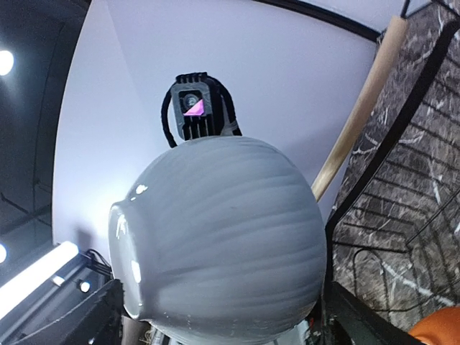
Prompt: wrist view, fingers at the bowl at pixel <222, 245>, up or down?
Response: Shift up.

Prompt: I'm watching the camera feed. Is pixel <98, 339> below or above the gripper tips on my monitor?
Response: In the photo, pixel <98, 339> is below the gripper tips.

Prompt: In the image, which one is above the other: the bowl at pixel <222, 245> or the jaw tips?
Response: The bowl at pixel <222, 245> appears above the jaw tips in the image.

